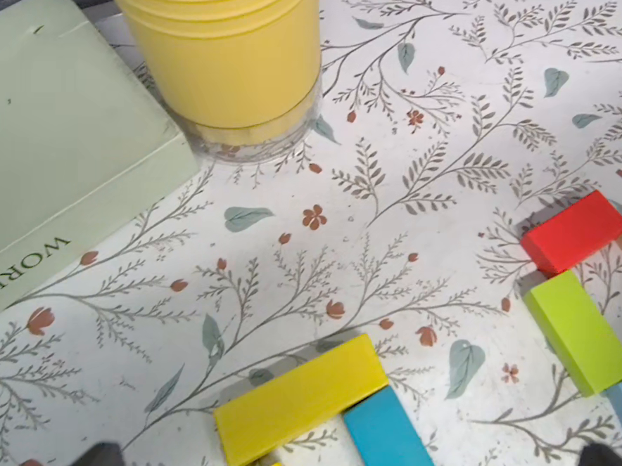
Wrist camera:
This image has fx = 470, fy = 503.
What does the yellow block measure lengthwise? 8.9 centimetres
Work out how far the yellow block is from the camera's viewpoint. 24.8 centimetres
